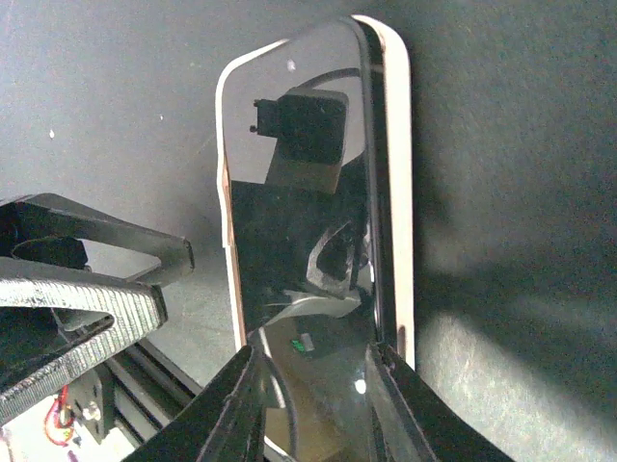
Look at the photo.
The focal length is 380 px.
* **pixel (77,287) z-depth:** 12.2 centimeters
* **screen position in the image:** (300,221)
